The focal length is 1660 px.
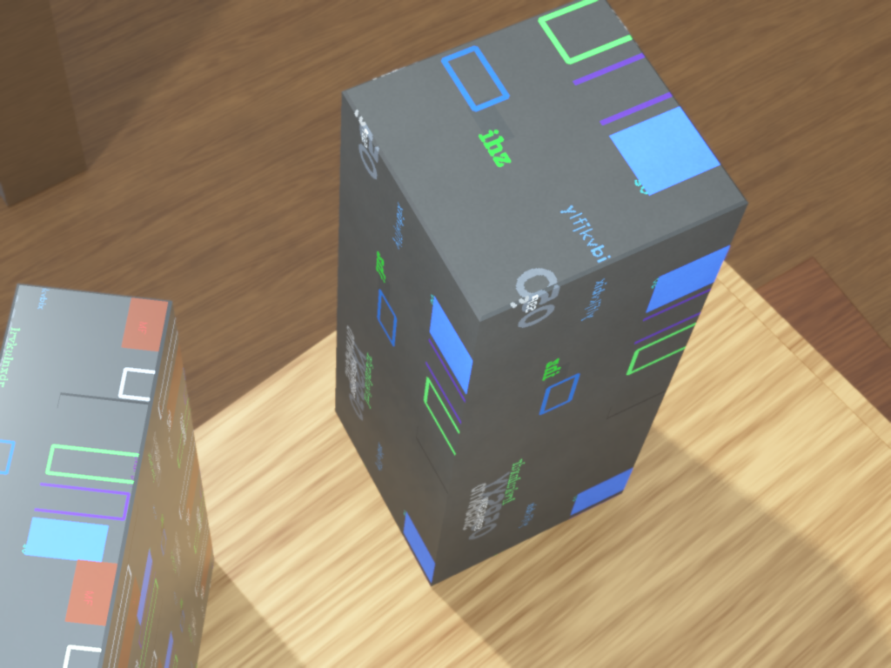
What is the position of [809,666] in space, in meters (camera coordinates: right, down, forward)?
(0.118, 0.108, 0.538)

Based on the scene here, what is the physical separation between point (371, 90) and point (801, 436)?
0.24m

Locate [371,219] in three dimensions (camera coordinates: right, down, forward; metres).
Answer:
(-0.019, -0.029, 0.425)

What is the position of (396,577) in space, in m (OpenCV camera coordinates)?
(-0.016, 0.080, 0.542)

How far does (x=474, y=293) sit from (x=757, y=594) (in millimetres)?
217

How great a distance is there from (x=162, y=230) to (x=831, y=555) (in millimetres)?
1602

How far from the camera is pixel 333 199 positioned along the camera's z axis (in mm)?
2107

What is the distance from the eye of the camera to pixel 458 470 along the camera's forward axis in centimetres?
45.6

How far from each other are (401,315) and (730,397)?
18.5cm

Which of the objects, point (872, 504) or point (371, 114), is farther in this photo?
point (872, 504)

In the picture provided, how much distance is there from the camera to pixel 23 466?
36.1 centimetres

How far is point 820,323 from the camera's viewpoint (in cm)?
125.8

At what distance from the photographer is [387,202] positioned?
1.329 feet

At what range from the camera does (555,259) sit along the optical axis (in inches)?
15.12

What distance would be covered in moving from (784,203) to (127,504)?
1875 millimetres

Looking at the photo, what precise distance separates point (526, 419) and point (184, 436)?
0.09 metres

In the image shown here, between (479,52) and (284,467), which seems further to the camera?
(284,467)

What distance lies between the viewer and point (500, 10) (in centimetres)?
226.5

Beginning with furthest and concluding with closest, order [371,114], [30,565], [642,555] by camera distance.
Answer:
[642,555]
[371,114]
[30,565]

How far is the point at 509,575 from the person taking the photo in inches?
21.46

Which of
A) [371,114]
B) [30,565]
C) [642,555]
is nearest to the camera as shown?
[30,565]

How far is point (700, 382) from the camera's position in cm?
58.3

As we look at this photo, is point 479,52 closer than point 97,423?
No
